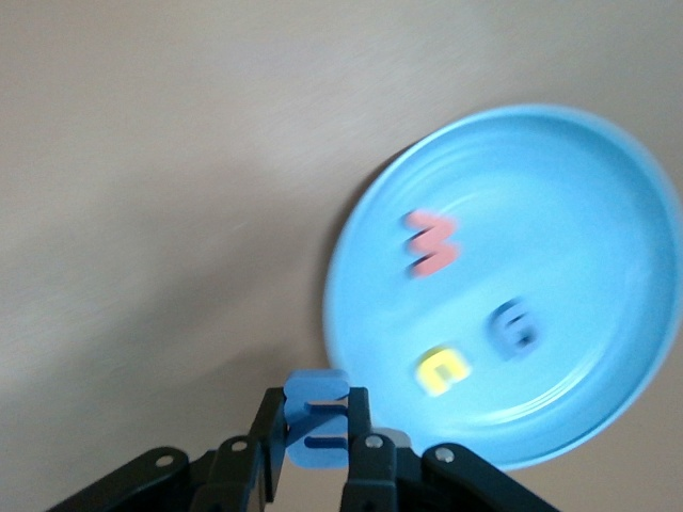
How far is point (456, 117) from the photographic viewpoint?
21.8 centimetres

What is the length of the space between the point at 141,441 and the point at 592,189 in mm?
287

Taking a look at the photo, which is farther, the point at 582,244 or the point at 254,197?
the point at 582,244

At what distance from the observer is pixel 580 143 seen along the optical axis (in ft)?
0.694

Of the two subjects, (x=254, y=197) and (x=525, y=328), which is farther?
(x=525, y=328)

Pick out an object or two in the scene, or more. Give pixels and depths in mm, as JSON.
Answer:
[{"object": "yellow letter", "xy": [442, 368], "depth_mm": 234}, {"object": "red letter", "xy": [431, 244], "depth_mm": 220}, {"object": "small blue letter", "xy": [316, 419], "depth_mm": 150}, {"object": "blue plate", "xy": [598, 191], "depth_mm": 225}]

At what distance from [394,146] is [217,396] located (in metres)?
0.168

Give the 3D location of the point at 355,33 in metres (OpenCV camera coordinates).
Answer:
(0.006, -0.111, 0.203)

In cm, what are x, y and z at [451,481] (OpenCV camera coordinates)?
(2.6, 5.4, 9.9)

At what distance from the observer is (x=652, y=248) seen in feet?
0.749

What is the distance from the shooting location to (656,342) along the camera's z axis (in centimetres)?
23.4

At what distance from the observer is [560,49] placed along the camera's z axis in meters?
0.217

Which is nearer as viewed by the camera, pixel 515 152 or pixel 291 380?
pixel 291 380

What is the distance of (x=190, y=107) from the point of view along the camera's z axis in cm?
20.0

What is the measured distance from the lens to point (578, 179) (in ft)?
0.731

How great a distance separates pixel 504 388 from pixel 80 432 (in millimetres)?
242

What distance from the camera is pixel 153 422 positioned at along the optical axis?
22.8 cm

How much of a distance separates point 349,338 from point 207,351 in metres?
0.078
